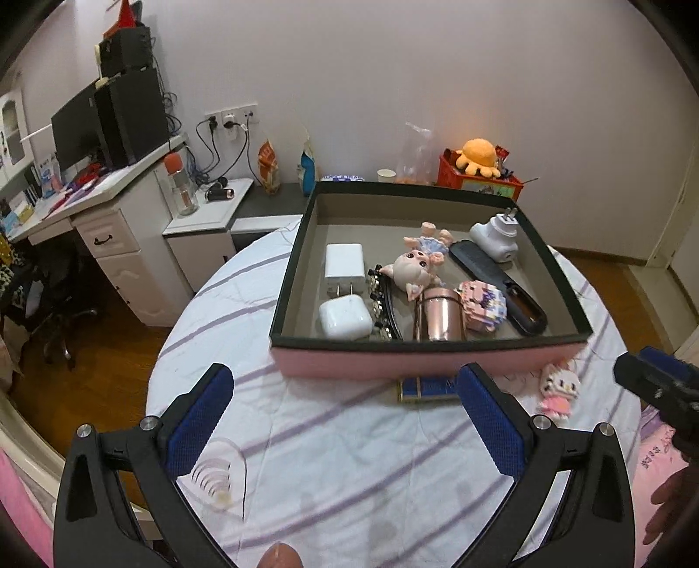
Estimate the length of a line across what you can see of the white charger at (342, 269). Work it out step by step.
Actual span ≈ 3.9 cm
Edge pixels: (325, 270), (364, 269)
Apparent span = √((364 - 325)² + (270 - 269)²) = 39 px
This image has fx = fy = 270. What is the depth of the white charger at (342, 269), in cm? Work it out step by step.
Distance from the camera = focal length · actual span / apparent span = 270 · 3.9 / 39 = 27.0 cm
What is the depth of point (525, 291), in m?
0.272
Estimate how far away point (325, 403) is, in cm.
19.8
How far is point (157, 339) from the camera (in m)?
1.061
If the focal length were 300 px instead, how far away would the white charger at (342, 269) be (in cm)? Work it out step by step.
Distance from the camera = focal length · actual span / apparent span = 300 · 3.9 / 39 = 30.0 cm
